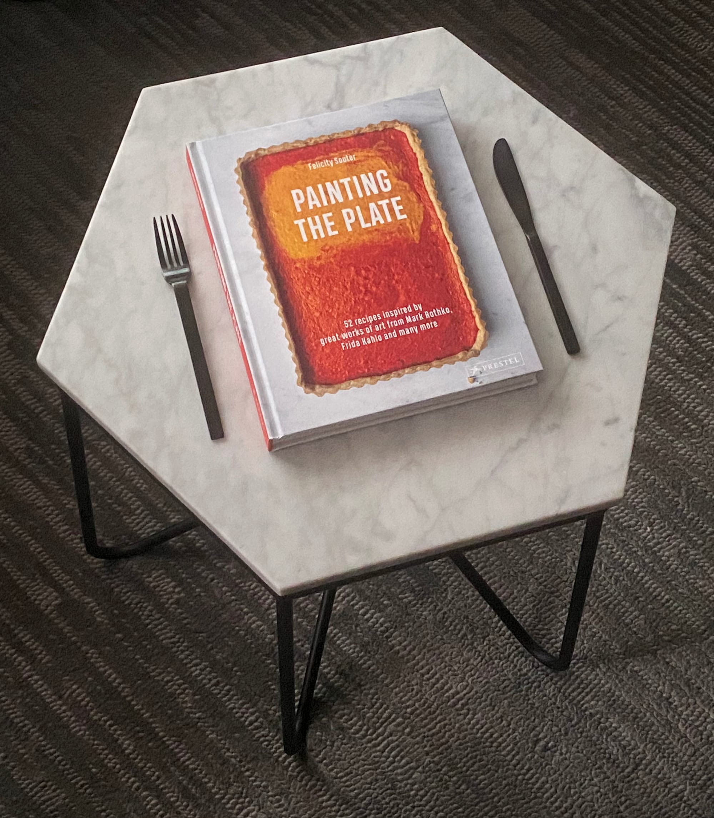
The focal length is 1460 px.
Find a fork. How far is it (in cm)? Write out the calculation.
Pixel: (188, 317)
Edges: (162, 216), (217, 438)
Apparent size = √((217 − 162)² + (438 − 216)²) = 229 px
Actual size ≈ 17.7 cm
Distance from the camera = focal length × actual size / apparent size = 1460 × 17.7 / 229 = 112.8 cm
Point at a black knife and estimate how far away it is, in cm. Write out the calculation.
Pixel: (532, 237)
Edges: (496, 142), (575, 353)
Apparent size = √((575 − 496)² + (353 − 142)²) = 225 px
Actual size ≈ 18.0 cm
Distance from the camera = focal length × actual size / apparent size = 1460 × 18.0 / 225 = 116.8 cm
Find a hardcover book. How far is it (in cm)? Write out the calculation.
Pixel: (358, 267)
Edges: (275, 125), (439, 405)
Apparent size = √((439 − 275)² + (405 − 125)²) = 324 px
Actual size ≈ 24.6 cm
Distance from the camera = focal length × actual size / apparent size = 1460 × 24.6 / 324 = 110.9 cm
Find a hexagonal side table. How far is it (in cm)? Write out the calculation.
Pixel: (391, 460)
Edges: (38, 357), (651, 333)
Apparent size = √((651 − 38)² + (357 − 333)²) = 613 px
Actual size ≈ 47.0 cm
Distance from the camera = focal length × actual size / apparent size = 1460 × 47.0 / 613 = 111.9 cm
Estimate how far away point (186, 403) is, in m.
1.102
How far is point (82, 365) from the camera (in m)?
1.108
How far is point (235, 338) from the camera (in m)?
1.123
